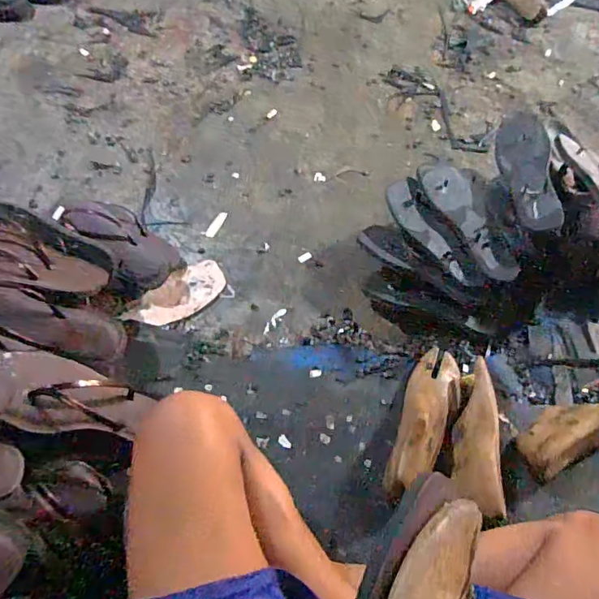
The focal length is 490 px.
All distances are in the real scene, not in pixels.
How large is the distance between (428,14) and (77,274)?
109.0 cm

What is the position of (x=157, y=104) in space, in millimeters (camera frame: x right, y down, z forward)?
(-300, -423, 1143)

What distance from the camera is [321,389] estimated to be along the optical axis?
76.6 centimetres

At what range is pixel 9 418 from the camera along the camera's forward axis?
56.8cm

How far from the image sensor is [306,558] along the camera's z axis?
503 millimetres

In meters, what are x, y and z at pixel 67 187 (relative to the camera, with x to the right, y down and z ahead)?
(-0.425, -0.206, 0.997)

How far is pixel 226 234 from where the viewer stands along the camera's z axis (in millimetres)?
933

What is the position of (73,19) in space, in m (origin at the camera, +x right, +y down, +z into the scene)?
(-0.545, -0.689, 1.336)

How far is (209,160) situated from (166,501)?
0.716m

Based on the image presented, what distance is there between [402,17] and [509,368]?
988 mm

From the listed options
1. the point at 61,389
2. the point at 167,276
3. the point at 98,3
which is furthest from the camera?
the point at 98,3

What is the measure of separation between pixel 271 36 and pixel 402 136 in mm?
455

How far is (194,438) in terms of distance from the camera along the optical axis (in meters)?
0.540

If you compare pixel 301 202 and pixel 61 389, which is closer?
pixel 61 389

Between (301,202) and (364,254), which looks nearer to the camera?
(364,254)

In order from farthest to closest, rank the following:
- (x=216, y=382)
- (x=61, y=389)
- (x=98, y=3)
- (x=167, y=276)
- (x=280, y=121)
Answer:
(x=98, y=3)
(x=280, y=121)
(x=167, y=276)
(x=216, y=382)
(x=61, y=389)

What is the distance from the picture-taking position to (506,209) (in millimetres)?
771

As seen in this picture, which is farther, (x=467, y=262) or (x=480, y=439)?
(x=467, y=262)

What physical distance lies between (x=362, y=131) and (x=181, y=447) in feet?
2.583

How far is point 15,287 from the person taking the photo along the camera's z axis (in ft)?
2.247

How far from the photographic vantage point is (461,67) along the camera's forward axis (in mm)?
1164

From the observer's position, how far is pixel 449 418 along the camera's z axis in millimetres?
697

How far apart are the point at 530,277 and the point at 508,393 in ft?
0.652
